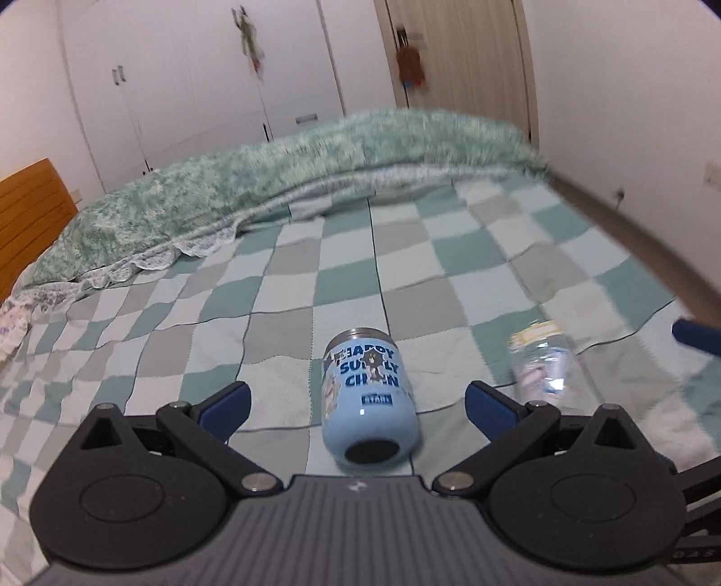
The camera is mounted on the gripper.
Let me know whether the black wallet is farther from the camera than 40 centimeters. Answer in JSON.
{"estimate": null}

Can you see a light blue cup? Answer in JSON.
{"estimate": true}

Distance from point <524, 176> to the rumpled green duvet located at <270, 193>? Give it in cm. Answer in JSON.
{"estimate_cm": 59.8}

